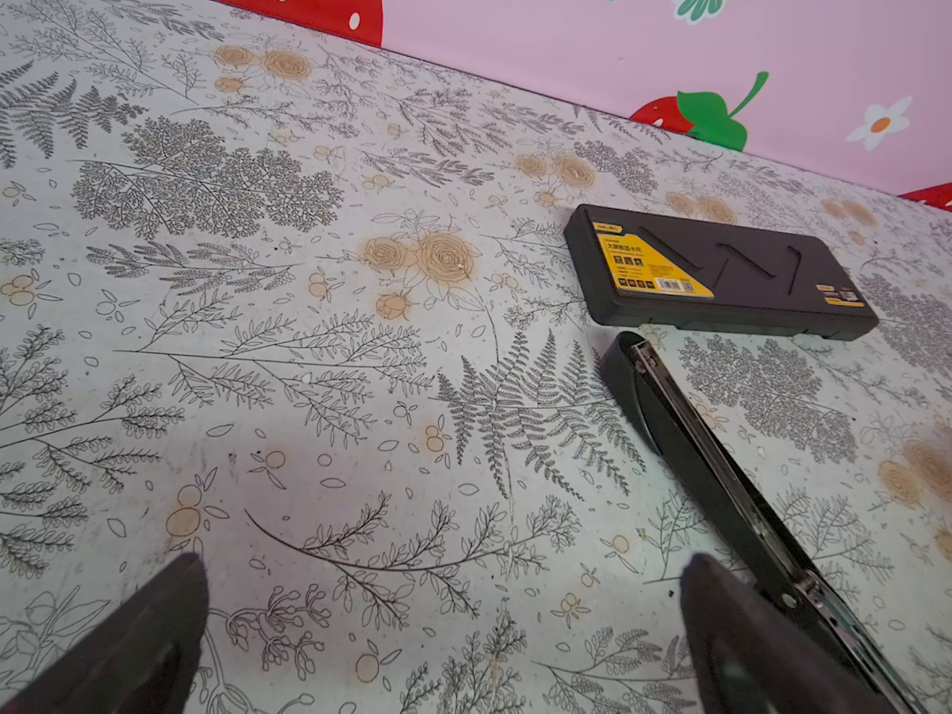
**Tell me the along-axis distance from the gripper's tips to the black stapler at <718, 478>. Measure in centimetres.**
12.6 cm

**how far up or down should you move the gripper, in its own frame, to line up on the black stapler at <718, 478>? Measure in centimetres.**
10.5 cm down

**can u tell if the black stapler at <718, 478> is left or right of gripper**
right

